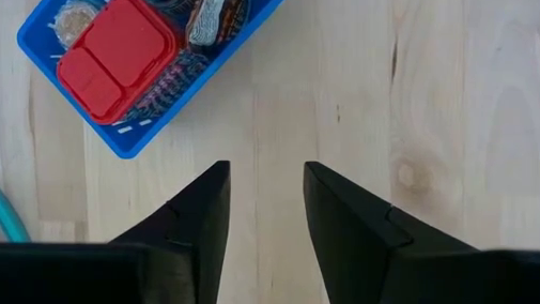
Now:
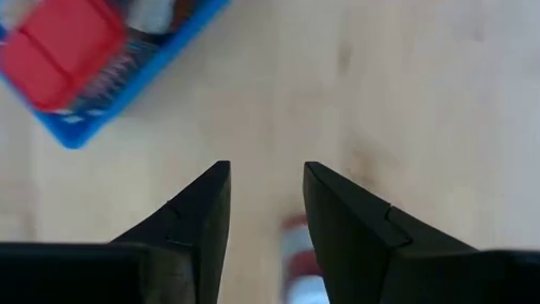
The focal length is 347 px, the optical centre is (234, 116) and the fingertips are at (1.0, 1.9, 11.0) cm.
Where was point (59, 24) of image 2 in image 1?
[115, 38]
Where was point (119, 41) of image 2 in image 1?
[171, 53]
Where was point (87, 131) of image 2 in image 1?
[140, 141]
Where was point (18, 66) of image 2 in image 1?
[77, 80]
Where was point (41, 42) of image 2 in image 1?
[97, 55]
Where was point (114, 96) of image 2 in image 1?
[165, 107]
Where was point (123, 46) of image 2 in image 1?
[175, 58]
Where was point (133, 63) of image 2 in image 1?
[182, 74]
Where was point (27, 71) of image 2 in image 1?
[85, 84]
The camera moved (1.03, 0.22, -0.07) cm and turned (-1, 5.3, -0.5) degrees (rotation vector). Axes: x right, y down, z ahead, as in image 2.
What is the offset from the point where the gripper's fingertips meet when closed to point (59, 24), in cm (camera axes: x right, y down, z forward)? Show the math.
Same point in image 1: (115, 38)
Lens distortion: small
Without the rotation = (115, 38) rotated by (1, -5.3, 0.5) degrees = (78, 27)
Disparity in x = 78 - 59 = 19 px
Pixels from centre = 78 - 234 = -156 px
Depth = (focal length · move right - pixels from centre · move ahead) / disparity = (347 · 1.03 - (-156) · (-0.07)) / 19 = (357.41 - 10.92) / 19 = 346.49 / 19 = 18.2 cm
Right of the camera = (x - centre x) · depth / focal length = (59 - 234) · 18.2 / 347 = -9.2 cm
Down from the camera = (y - centre y) · depth / focal length = (24 - 116) · 18.2 / 347 = -4.8 cm
From the fingertips = (right, down, depth) - fingertips = (-9.2, -4.8, 18.2) - (1.0, 1.9, 11.0) = (-10.2, -6.7, 7.2) cm
Between the fingers? no
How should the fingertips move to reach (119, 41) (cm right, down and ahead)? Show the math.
Same point in image 1: (171, 53)
Lens distortion: small
Without the rotation = (171, 53) rotated by (1, -5.3, 0.5) degrees = (138, 45)
Disparity in x = 138 - 119 = 19 px
Pixels from centre = 138 - 234 = -96 px
Depth = (focal length · move right - pixels from centre · move ahead) / disparity = (347 · 1.03 - (-96) · (-0.07)) / 19 = (357.41 - 6.72) / 19 = 350.69 / 19 = 18.5 cm
Right of the camera = (x - centre x) · depth / focal length = (119 - 234) · 18.5 / 347 = -6.1 cm
Down from the camera = (y - centre y) · depth / focal length = (41 - 116) · 18.5 / 347 = -4.0 cm
From the fingertips = (right, down, depth) - fingertips = (-6.1, -4.0, 18.5) - (1.0, 1.9, 11.0) = (-7.1, -5.9, 7.5) cm
Between the fingers? no
